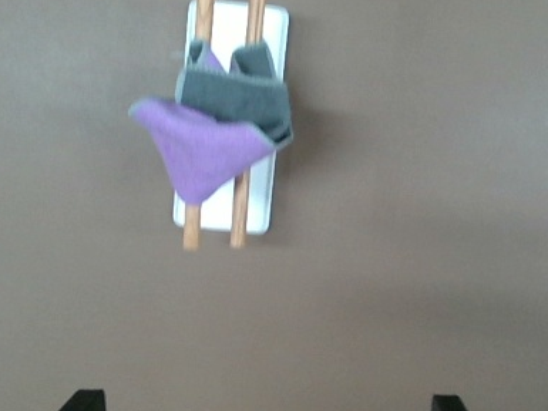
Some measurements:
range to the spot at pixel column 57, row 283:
63.2 centimeters.
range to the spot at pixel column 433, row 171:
60.5 centimeters.
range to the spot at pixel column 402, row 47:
59.2 centimeters.
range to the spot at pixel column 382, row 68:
59.5 centimeters.
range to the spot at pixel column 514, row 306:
61.9 centimeters.
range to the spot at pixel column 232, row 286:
62.7 centimeters.
